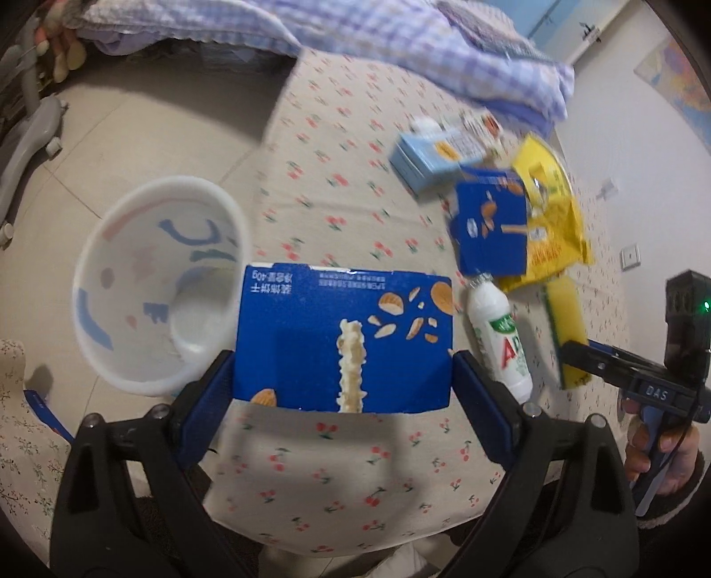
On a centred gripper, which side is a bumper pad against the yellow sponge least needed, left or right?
left
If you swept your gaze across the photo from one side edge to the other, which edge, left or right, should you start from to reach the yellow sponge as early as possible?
right
